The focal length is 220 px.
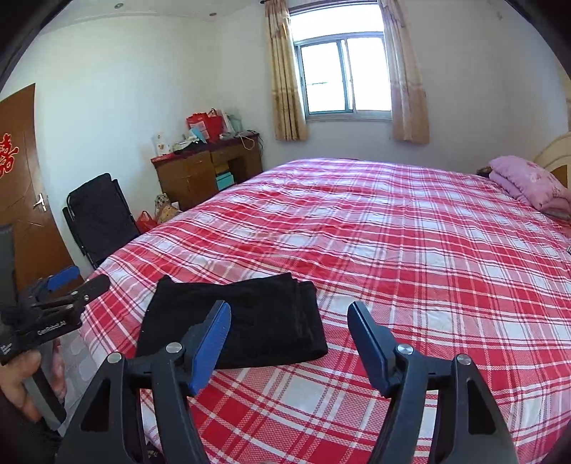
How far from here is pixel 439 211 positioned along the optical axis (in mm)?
581

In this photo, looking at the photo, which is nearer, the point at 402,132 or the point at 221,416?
the point at 221,416

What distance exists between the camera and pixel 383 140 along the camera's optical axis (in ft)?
6.048

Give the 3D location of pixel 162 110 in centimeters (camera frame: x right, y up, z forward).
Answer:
(-134.2, 144.6, 173.1)

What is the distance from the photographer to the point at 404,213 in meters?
0.588

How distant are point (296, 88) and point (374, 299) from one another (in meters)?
2.334

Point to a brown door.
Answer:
[20,186]

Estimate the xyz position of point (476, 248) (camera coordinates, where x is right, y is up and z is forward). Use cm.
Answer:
(47.2, -0.6, 39.6)

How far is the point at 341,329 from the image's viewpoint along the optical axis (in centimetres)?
30.0

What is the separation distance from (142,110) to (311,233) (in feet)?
7.439

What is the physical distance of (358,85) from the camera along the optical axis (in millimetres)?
1732

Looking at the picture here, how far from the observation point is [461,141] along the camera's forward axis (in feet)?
4.606

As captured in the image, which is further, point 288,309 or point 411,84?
point 411,84

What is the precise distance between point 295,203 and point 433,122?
184.3 cm

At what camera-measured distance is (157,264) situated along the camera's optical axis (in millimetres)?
468

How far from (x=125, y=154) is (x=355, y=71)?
2.440 meters

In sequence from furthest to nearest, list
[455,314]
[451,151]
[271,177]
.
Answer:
[451,151], [271,177], [455,314]

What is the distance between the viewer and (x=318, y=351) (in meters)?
0.257
